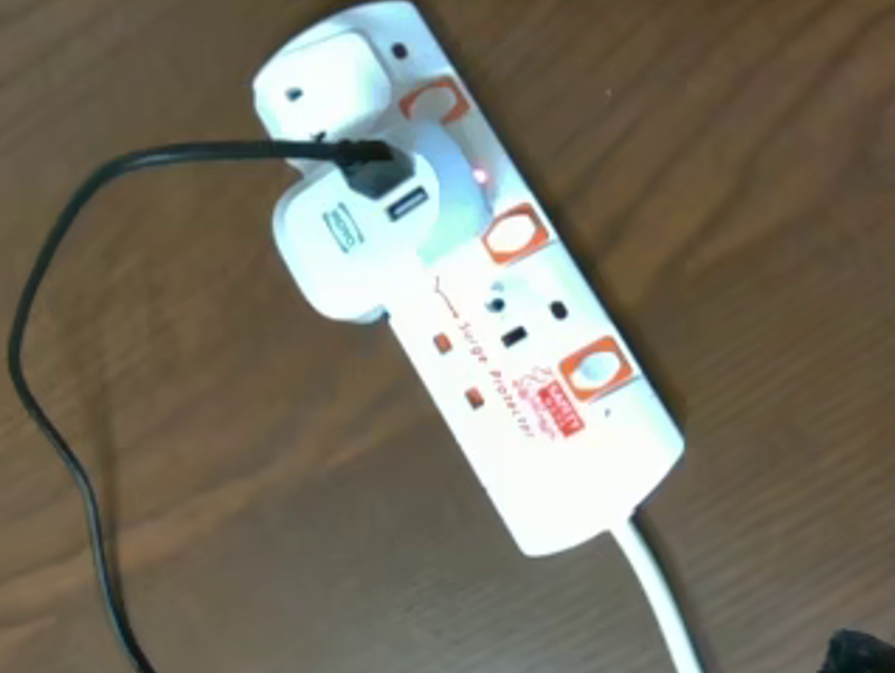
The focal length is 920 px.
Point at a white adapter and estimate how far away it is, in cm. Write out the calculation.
Position in the image: (443, 254)
Edge pixels: (291, 43), (601, 530)
Span in the image = √((601 − 291)² + (530 − 43)²) = 577 px
Physical span ≈ 20.4 cm
Distance = focal length × physical span / span in the image = 920 × 20.4 / 577 = 32.5 cm
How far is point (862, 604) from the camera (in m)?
0.303
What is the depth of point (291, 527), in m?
0.366
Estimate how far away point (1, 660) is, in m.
0.410
